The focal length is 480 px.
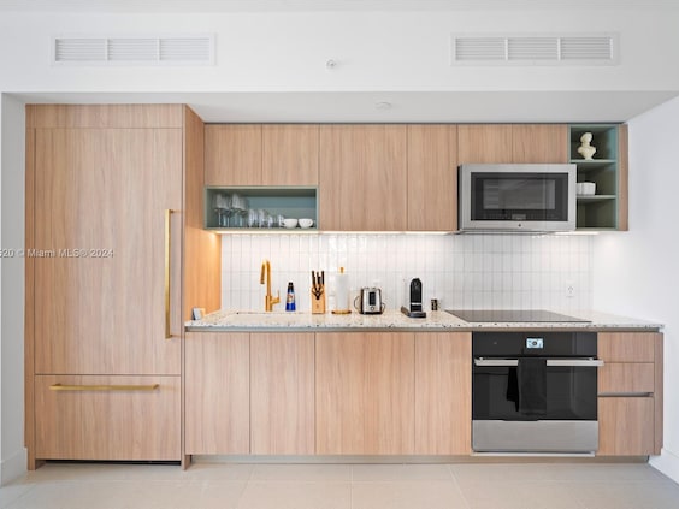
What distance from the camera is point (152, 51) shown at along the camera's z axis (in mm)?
2558

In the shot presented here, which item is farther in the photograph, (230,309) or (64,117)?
(230,309)

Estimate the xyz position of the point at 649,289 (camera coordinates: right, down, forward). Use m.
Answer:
(1.85, 0.21, 2.85)

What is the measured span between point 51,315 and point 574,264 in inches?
135

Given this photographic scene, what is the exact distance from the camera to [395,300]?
3.49m

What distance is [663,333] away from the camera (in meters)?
2.75

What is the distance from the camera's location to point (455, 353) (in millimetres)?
2775

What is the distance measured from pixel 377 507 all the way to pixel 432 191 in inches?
72.7

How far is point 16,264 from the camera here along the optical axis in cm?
270

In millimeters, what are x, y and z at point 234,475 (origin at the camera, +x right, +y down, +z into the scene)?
(-594, 1249, 2717)

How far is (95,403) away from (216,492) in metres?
0.87

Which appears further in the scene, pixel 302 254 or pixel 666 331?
pixel 302 254

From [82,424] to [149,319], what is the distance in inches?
27.8

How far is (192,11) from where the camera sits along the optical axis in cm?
252

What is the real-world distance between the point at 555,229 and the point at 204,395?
7.72 feet

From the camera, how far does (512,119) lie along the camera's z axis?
9.98 feet

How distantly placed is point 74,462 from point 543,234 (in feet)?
10.9

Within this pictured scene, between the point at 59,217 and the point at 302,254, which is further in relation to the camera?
the point at 302,254

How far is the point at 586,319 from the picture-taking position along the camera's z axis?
2.93 meters

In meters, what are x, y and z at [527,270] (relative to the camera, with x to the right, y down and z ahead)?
(1.36, 0.11, 3.46)

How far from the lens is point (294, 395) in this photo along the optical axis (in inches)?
109
